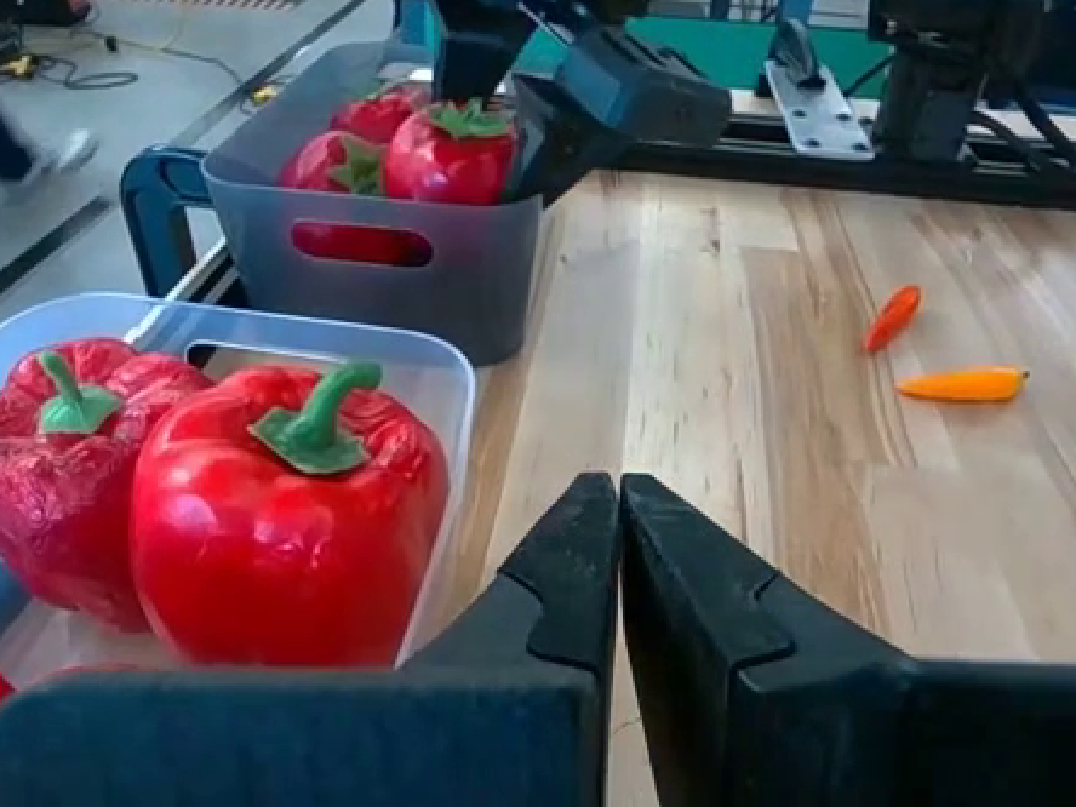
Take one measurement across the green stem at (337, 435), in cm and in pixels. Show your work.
Real size ≈ 2.1 cm
Opposite edges: (310, 392), (357, 466)
Size in the image = sqrt((357 - 310)^2 + (466 - 392)^2) = 88 px
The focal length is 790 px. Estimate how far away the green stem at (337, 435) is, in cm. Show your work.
Depth = focal length * real size / size in the image = 790 * 2.1 / 88 = 18.9 cm
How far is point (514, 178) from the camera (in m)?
0.314
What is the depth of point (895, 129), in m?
0.495
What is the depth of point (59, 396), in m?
0.209
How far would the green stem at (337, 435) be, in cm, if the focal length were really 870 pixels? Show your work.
Depth = focal length * real size / size in the image = 870 * 2.1 / 88 = 20.8 cm
